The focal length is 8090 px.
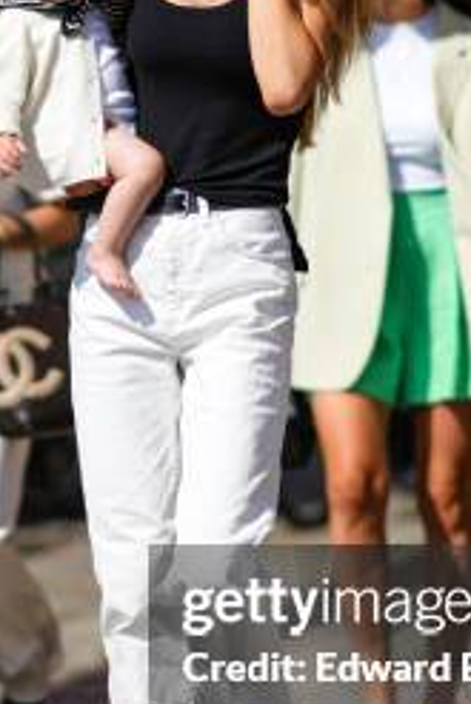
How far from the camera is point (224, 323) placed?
13.2 m

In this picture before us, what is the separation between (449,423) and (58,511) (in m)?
15.3

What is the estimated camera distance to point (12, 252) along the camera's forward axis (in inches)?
700

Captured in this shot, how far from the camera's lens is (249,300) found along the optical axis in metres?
13.3

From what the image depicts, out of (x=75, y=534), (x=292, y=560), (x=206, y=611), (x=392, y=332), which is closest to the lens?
(x=206, y=611)

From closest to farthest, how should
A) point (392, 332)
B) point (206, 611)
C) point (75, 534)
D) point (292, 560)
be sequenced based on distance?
point (206, 611) → point (392, 332) → point (292, 560) → point (75, 534)

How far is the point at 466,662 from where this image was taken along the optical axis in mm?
18467

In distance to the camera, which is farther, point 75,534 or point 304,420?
point 75,534

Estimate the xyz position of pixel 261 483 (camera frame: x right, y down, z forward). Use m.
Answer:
(0.04, 0.21, 13.23)

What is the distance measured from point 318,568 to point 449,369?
9.93ft

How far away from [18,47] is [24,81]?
79mm

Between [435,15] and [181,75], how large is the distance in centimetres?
451

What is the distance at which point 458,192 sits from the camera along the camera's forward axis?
17.5 m

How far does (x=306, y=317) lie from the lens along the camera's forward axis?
17515mm

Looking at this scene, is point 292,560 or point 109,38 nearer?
point 109,38

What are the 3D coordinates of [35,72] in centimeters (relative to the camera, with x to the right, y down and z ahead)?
(-34, -47, 1370)

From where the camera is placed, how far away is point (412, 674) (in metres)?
18.2

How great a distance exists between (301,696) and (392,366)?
2475mm

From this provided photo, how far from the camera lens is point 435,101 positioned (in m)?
17.6

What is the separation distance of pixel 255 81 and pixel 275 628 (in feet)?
2.97

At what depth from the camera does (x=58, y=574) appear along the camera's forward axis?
93.6 ft

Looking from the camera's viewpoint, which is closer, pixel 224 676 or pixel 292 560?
pixel 224 676

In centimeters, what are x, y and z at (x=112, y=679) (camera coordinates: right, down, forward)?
(-20, 54, 1330)
